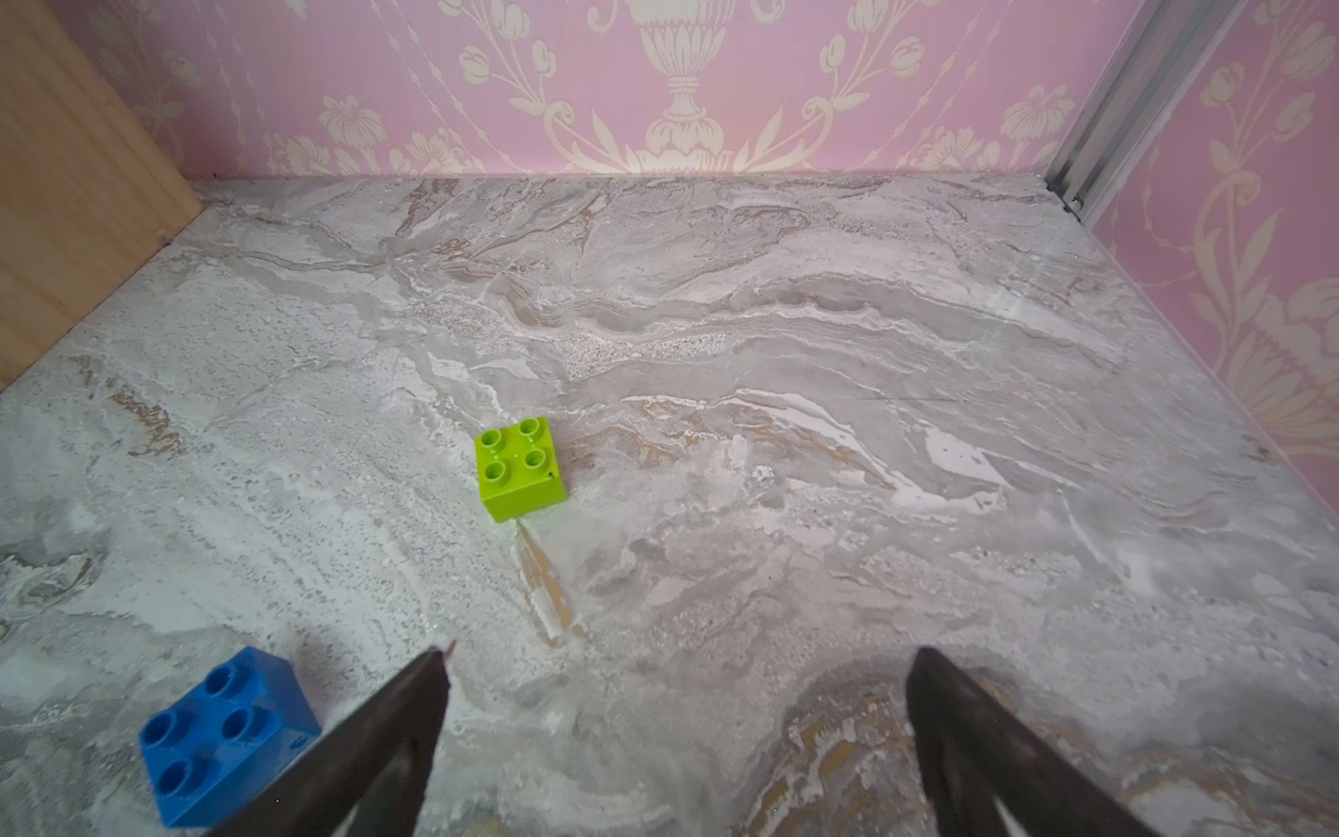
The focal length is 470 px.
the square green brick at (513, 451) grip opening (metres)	0.032
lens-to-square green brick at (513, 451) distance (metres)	0.200
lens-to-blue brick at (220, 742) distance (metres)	0.139
